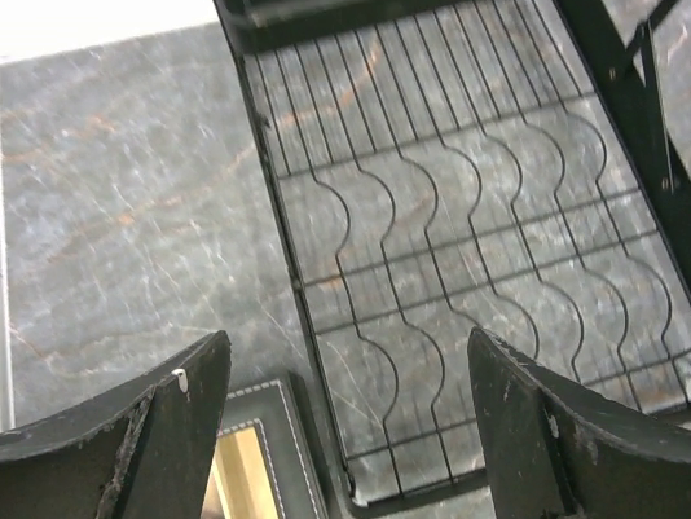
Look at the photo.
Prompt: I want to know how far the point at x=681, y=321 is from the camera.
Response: About 38.4 cm.

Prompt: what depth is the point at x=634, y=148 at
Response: About 38.8 cm.

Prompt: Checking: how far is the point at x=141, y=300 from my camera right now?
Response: About 40.3 cm.

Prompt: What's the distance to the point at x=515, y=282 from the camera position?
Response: About 39.7 cm.

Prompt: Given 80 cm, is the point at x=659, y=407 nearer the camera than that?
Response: Yes.

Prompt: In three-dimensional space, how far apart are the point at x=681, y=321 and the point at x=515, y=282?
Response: About 13.1 cm.

